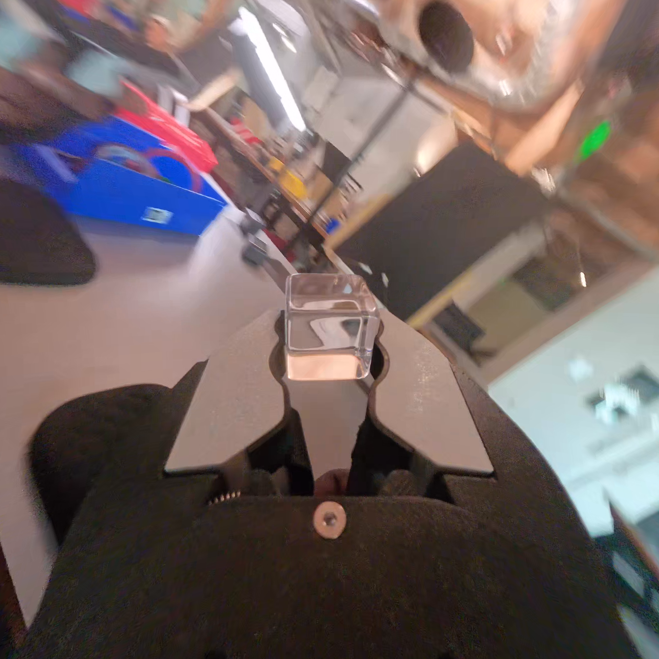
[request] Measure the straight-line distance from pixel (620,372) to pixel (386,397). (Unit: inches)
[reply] The direct distance between pixel (620,372) and pixel (386,397) works out to 206.2in.
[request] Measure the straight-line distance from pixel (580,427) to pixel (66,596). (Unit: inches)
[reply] The direct distance between pixel (580,427) and pixel (66,596) works out to 210.1in.
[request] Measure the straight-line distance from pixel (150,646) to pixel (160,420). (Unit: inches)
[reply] The direct distance between pixel (150,646) and pixel (160,420) works out to 1.7in.
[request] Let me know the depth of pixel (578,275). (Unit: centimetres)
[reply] The distance from the camera to pixel (578,275) is 487.3cm.
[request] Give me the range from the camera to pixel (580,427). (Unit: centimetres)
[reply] Pixel (580,427) is at a depth of 383.3cm.
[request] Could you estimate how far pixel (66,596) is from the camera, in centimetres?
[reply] The depth of pixel (66,596) is 4.4cm.
